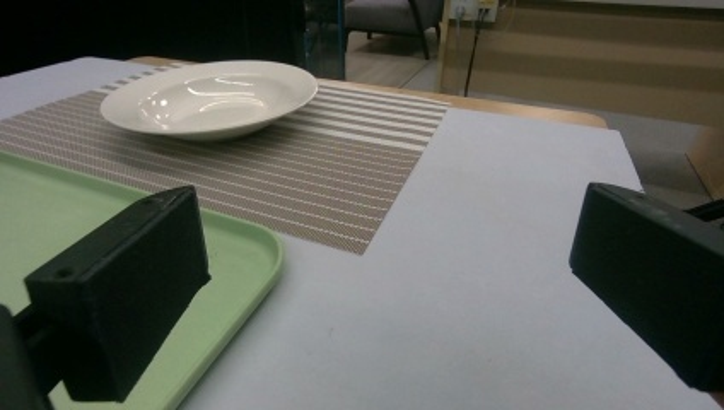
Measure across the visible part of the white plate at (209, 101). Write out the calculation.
True size ≈ 20.1 cm
Edge pixels: (101, 110), (315, 93)
Size in pixels = √((315 − 101)² + (110 − 93)²) = 215 px
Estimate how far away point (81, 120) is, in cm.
41.0
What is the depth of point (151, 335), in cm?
6.5
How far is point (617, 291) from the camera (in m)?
0.07
